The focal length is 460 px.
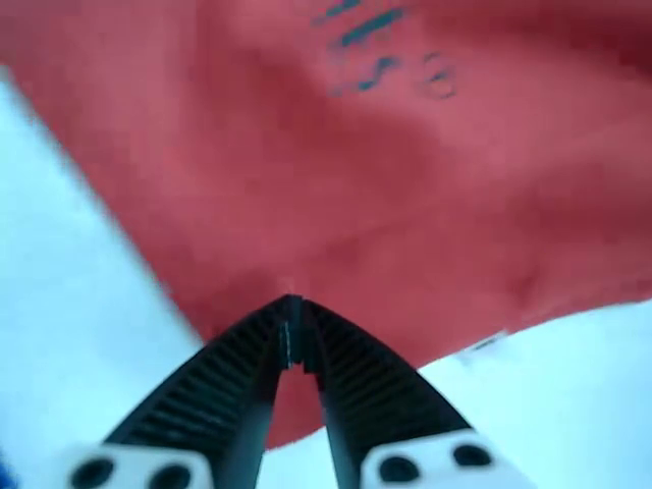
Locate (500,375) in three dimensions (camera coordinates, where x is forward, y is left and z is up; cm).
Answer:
(15.5, -5.9, -4.4)

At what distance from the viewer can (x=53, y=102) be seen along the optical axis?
13.5 centimetres

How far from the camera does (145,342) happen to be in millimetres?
158

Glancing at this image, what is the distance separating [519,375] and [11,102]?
0.180 meters

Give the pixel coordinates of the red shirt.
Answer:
(408,183)

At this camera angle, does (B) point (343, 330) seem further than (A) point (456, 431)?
Yes

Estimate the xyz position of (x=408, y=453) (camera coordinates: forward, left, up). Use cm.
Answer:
(7.6, -1.3, -3.4)

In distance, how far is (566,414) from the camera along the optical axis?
158 mm

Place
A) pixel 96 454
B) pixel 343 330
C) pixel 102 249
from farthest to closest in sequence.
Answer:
pixel 102 249 > pixel 343 330 > pixel 96 454

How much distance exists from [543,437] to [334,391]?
10.7 centimetres

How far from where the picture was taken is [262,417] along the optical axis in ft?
0.337

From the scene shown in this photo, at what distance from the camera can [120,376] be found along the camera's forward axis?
6.39 inches

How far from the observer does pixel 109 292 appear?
153 millimetres

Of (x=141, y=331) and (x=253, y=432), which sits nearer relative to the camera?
(x=253, y=432)

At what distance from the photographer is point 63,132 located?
0.449 feet

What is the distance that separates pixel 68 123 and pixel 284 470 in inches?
5.43

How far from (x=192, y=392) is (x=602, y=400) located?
0.138 metres

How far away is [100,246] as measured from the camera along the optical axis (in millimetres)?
148
